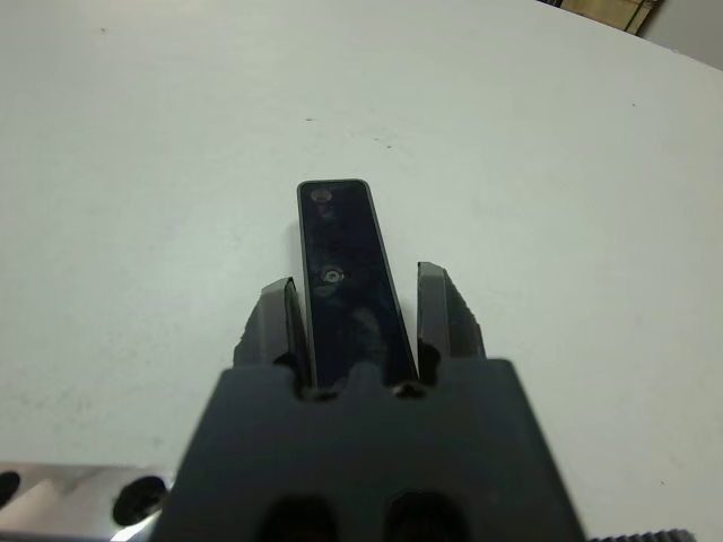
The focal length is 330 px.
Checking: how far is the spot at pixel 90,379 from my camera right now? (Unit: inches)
4.3 in from the camera.
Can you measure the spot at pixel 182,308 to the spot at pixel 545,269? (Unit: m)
It comes to 0.160 m.
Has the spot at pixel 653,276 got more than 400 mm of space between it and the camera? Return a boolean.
false
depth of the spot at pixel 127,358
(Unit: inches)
It's about 4.5 in away.
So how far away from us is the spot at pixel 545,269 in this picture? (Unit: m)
It's roughly 0.163 m from the lens.
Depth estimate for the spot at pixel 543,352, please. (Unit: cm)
Somewhere near 14.0 cm.
